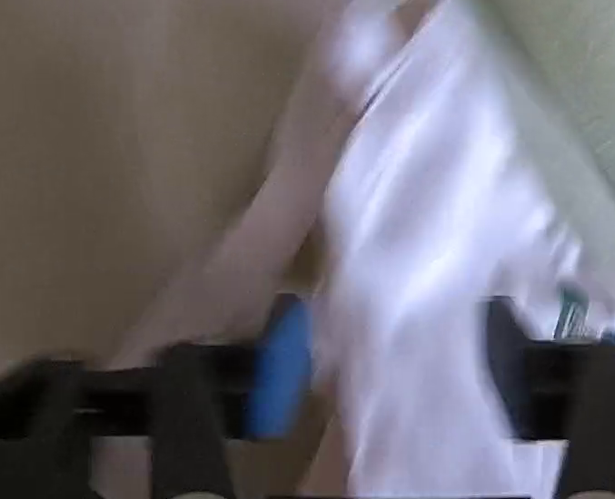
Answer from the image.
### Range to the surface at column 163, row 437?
Depth: 8 cm.

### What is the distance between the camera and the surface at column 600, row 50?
Roughly 44 cm.

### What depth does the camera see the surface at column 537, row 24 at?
It's roughly 45 cm from the lens.

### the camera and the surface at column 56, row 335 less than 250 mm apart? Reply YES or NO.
YES.

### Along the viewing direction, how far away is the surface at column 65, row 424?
It's about 8 cm away.

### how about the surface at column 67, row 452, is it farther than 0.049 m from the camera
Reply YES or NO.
YES.

